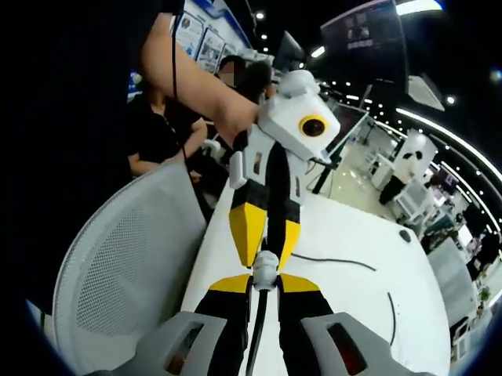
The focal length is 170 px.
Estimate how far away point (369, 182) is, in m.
3.682
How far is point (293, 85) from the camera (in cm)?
12.0
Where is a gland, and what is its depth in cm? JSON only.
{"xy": [266, 269], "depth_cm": 11.3}
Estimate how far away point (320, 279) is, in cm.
34.6
